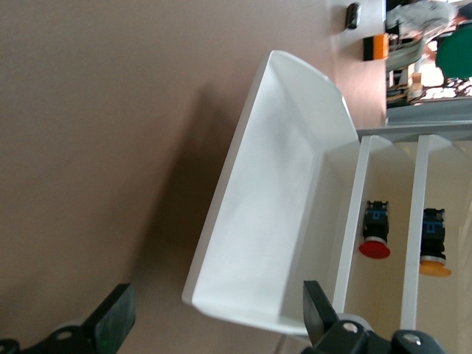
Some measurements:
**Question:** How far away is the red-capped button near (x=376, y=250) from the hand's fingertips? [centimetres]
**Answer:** I'd put it at 28.1 cm.

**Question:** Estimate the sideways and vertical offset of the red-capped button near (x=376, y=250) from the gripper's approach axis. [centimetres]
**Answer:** It's 18.9 cm right and 4.7 cm down in the gripper's frame.

